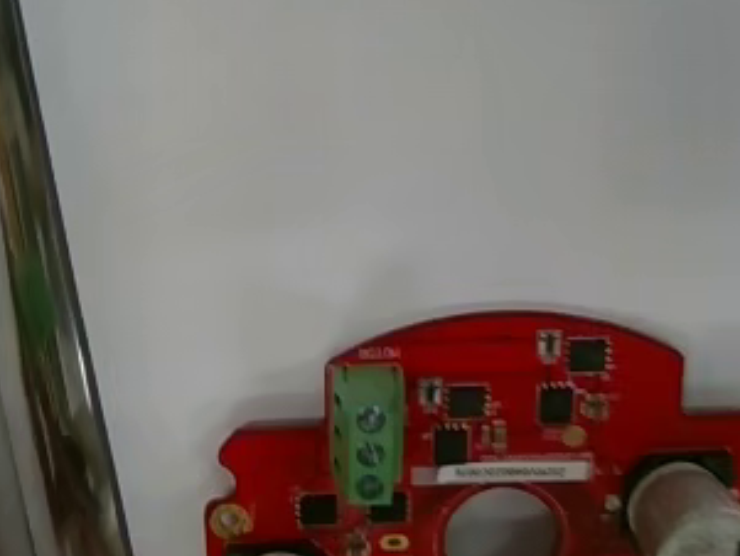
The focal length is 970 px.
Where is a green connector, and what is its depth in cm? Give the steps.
Location: (367, 412)
Edges: (367, 365), (367, 505)
Apparent size = 505 − 365 = 140 px
Physical size ≈ 2.2 cm
Depth = focal length × physical size / apparent size = 970 × 2.2 / 140 = 15.2 cm
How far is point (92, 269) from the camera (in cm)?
13.6
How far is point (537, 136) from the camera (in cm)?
13.3
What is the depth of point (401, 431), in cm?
14.3
